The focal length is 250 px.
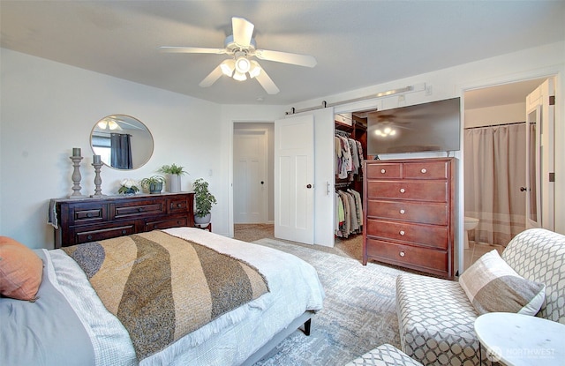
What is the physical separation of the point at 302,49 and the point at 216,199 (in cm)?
283

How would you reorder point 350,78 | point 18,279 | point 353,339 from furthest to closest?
point 350,78 > point 353,339 > point 18,279

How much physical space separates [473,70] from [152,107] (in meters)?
4.05

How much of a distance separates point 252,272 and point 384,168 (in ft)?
7.02

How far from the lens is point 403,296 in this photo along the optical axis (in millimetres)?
1565

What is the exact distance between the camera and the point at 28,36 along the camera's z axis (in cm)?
219

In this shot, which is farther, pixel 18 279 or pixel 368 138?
pixel 368 138

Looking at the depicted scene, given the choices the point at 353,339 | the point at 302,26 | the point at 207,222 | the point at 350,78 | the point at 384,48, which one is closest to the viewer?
the point at 353,339

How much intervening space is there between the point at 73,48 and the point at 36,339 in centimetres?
273

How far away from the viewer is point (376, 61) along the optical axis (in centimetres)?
270

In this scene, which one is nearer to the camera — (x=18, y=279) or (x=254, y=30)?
(x=18, y=279)

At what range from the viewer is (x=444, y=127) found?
270 cm

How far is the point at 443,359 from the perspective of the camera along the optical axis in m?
1.20

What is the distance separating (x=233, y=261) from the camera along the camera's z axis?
1.46 m

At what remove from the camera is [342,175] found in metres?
4.26

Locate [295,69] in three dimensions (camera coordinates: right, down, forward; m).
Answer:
(0.15, -1.33, 2.87)

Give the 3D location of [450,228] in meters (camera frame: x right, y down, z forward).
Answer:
(1.70, 0.46, 2.49)

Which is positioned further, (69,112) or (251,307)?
(69,112)

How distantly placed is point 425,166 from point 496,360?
2.07 meters

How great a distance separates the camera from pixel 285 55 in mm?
1865

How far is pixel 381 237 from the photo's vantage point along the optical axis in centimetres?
293

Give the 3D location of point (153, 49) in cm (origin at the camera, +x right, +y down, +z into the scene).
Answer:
(-127, -131, 242)

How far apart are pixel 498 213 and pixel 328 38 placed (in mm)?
3985
